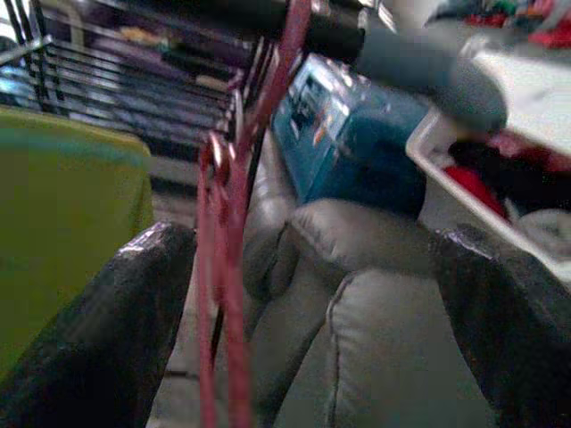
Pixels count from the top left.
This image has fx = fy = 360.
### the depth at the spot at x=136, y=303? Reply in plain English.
The image puts the spot at x=136, y=303 at a depth of 6.6 cm.

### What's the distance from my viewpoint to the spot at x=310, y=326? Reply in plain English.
The image puts the spot at x=310, y=326 at a depth of 54.5 cm.

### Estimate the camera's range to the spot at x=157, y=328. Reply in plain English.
The range from the camera to the spot at x=157, y=328 is 7.5 cm.

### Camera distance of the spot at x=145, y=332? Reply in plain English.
The distance between the camera and the spot at x=145, y=332 comes out to 6.9 cm.

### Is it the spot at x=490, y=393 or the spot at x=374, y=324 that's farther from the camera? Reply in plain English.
Checking the spot at x=490, y=393 against the spot at x=374, y=324, the farther from the camera turns out to be the spot at x=374, y=324.

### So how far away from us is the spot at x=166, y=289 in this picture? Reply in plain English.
The distance between the lens and the spot at x=166, y=289 is 8.0 cm.

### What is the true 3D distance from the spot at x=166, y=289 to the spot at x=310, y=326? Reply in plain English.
Taking depth into account, the spot at x=166, y=289 and the spot at x=310, y=326 are 49.4 cm apart.

